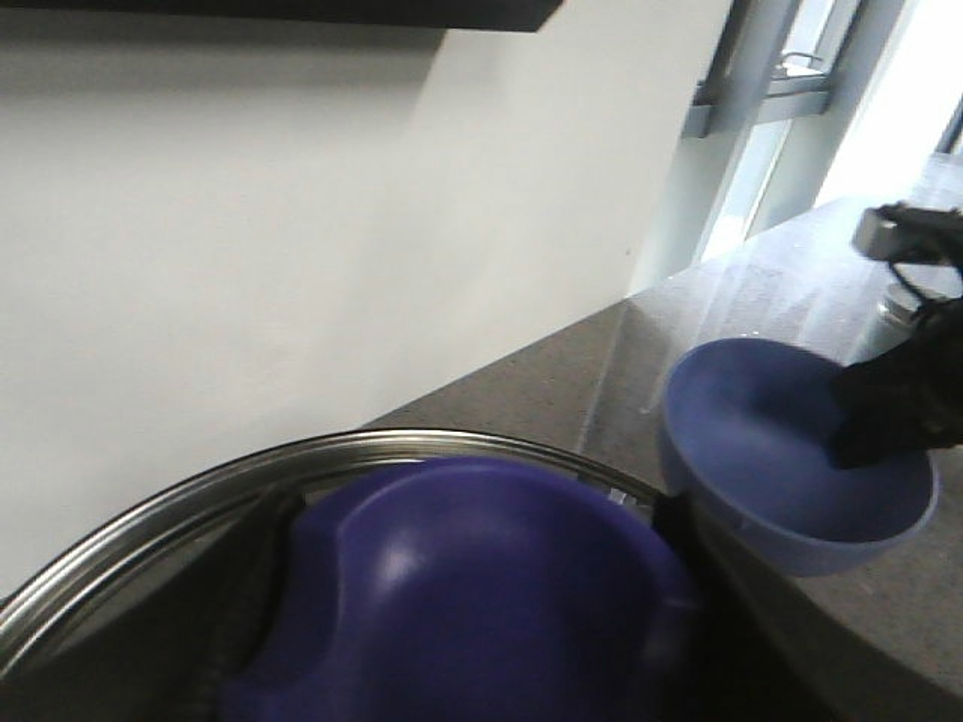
How long is a straight line from the fingertips to the lighter-blue bowl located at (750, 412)? Measure in mm.
Roughly 374mm
